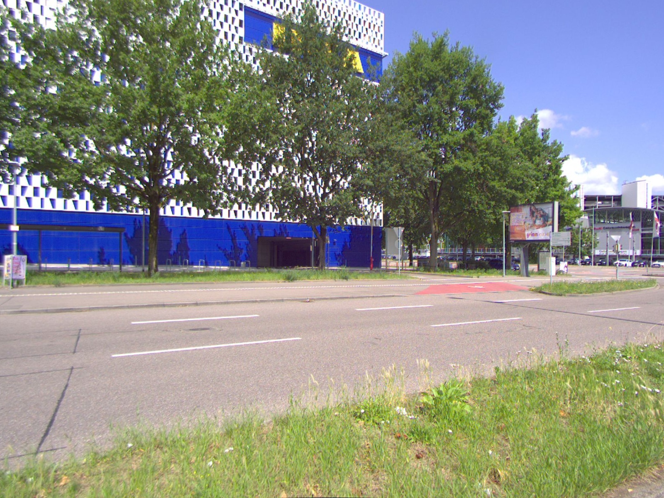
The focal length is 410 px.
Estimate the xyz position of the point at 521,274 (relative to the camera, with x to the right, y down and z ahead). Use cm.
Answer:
(1410, 178, 3039)

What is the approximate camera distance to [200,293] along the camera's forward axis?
14572 mm

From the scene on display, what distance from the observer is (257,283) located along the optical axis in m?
18.8

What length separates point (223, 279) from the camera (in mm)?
19779

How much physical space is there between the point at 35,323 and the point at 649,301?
1874 cm

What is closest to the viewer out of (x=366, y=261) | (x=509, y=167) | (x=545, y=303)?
(x=545, y=303)

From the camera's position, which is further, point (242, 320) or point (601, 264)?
point (601, 264)

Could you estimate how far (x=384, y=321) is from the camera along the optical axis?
9.02 metres

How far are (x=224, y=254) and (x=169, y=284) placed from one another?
21.4 m

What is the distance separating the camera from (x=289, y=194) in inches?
1115

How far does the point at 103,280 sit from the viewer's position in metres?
17.3

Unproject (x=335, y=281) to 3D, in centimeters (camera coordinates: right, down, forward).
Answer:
(17, 161, 2059)

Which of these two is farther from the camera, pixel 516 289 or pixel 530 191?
pixel 530 191

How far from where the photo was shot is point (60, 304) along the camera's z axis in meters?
11.4

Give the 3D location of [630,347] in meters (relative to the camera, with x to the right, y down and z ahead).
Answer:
(3.94, 1.25, 5.40)

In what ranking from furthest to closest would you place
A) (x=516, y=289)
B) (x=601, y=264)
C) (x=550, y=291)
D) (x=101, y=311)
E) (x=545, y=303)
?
(x=601, y=264) → (x=516, y=289) → (x=550, y=291) → (x=545, y=303) → (x=101, y=311)

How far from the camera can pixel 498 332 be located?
7800 millimetres

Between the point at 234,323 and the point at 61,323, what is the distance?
3576mm

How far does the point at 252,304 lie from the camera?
12.4m

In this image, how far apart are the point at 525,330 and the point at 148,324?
7552mm

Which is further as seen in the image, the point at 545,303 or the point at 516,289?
the point at 516,289

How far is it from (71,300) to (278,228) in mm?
29470

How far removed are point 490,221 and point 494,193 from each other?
4.87 m
